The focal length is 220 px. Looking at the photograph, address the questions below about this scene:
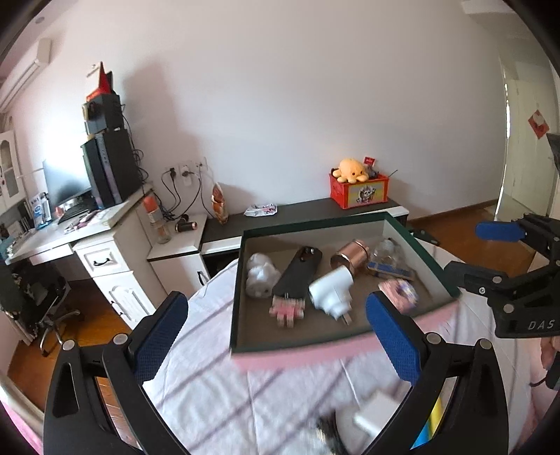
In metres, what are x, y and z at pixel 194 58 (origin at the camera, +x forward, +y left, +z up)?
(0.853, 0.450, 0.960)

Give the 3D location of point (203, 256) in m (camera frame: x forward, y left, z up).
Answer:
(1.020, 0.354, -0.129)

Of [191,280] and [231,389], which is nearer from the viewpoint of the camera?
[231,389]

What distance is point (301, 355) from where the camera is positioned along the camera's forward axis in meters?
0.191

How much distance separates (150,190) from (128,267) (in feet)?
1.792

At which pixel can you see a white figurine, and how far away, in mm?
[260, 278], 284 mm

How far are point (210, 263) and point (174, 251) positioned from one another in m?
0.196

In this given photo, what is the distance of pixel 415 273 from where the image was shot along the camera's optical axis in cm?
28.8

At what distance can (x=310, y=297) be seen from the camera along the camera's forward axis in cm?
27.1

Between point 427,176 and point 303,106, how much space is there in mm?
1177

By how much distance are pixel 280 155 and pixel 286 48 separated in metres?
0.677

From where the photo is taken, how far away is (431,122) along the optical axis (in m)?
1.198

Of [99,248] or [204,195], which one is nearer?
[99,248]

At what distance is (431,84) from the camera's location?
1046 mm

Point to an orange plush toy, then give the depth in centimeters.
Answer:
(351, 169), 111.5 centimeters

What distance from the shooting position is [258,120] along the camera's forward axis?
1.097 meters

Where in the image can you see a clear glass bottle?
[386,250]

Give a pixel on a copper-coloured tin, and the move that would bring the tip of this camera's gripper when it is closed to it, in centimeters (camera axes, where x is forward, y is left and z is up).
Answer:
(350, 253), offset (17.2, -11.0, 0.0)

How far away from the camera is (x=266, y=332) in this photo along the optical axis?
250mm

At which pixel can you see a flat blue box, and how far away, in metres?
[390,269], 0.298 metres

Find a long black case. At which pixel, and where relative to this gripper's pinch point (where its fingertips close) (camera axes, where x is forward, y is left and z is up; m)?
(297, 276), offset (0.158, -0.031, -0.028)

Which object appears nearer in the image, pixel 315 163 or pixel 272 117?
pixel 272 117

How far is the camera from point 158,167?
1.119 meters
